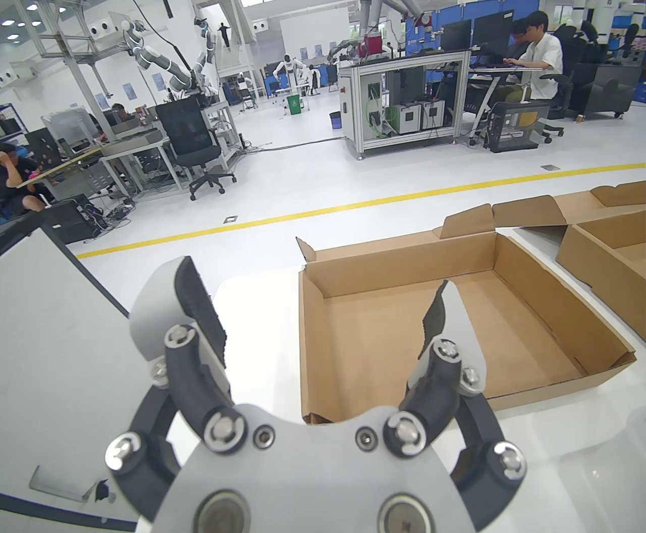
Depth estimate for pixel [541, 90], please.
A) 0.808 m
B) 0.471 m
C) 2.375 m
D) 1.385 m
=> C
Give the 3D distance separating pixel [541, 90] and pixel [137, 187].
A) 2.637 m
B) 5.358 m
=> B
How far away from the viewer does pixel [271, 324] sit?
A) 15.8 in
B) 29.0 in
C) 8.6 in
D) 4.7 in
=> A
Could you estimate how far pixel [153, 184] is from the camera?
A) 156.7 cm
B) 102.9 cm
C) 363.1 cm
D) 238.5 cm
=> C
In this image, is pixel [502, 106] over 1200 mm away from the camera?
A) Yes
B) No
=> A
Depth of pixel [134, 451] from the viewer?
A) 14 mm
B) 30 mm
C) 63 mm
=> C
